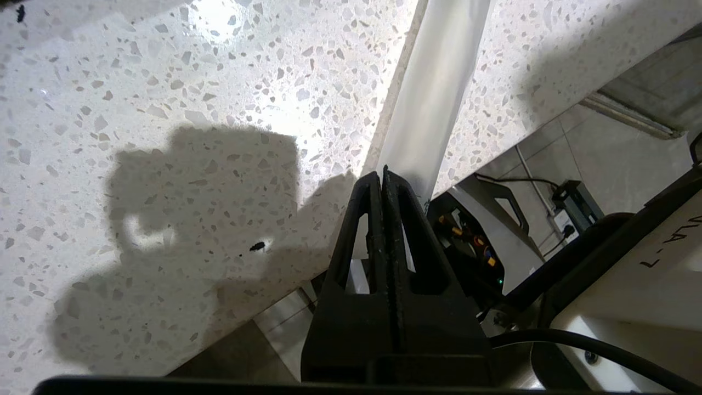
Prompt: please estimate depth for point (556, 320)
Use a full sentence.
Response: In camera coordinates, point (556, 320) has a depth of 24.8 cm.

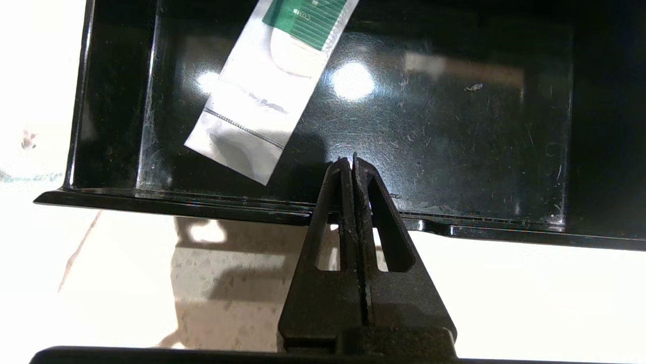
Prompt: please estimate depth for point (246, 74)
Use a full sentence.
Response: In camera coordinates, point (246, 74) has a depth of 16.2 cm.

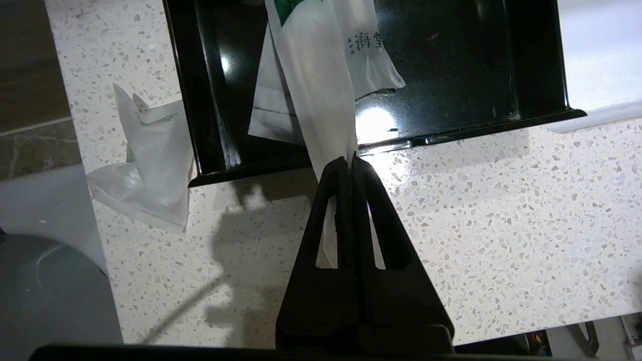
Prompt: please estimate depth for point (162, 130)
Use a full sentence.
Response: In camera coordinates, point (162, 130) has a depth of 19.5 cm.

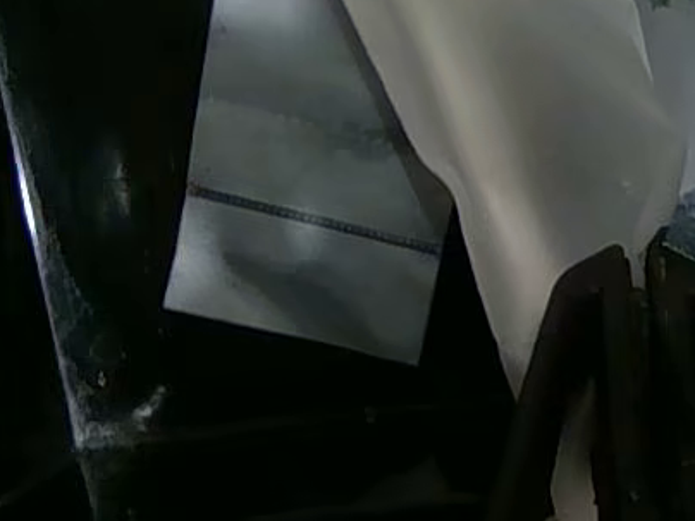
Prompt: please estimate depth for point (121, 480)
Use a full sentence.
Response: In camera coordinates, point (121, 480) has a depth of 16.1 cm.

